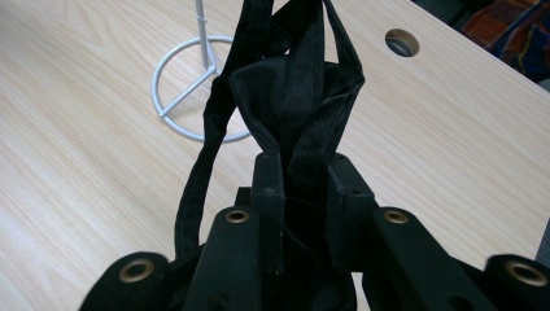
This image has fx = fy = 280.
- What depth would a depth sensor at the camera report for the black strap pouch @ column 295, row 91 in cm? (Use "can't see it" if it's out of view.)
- 9.2 cm
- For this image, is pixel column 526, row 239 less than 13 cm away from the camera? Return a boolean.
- False
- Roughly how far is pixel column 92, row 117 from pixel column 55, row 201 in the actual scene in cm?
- 8.6 cm
